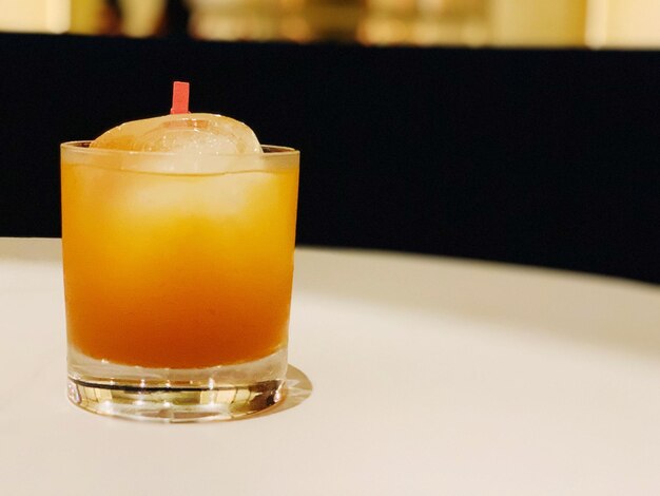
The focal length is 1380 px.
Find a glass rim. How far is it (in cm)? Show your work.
Pixel: (88, 150)
Edges: (60, 148), (298, 154)
Size in pixels = √((298 − 60)² + (154 − 148)²) = 238 px
Real size ≈ 8.9 cm
Depth = focal length × real size ÷ size in pixels = 1380 × 8.9 ÷ 238 = 51.6 cm
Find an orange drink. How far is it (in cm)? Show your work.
Pixel: (177, 277)
Edges: (173, 420), (183, 116)
Size in pixels = √((183 − 173)² + (420 − 116)²) = 304 px
Real size ≈ 10.5 cm
Depth = focal length × real size ÷ size in pixels = 1380 × 10.5 ÷ 304 = 47.7 cm
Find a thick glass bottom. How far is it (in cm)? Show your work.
Pixel: (176, 388)
Edges: (69, 388), (282, 388)
Size in pixels = 282 − 69 = 213 px
Real size ≈ 7.3 cm
Depth = focal length × real size ÷ size in pixels = 1380 × 7.3 ÷ 213 = 47.3 cm
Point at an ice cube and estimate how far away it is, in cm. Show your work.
Pixel: (182, 136)
Edges: (96, 138), (256, 138)
Size in pixels = 256 − 96 = 160 px
Real size ≈ 5.6 cm
Depth = focal length × real size ÷ size in pixels = 1380 × 5.6 ÷ 160 = 48.3 cm
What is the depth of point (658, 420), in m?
0.484
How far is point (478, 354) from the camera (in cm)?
56.1
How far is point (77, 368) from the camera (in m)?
0.480
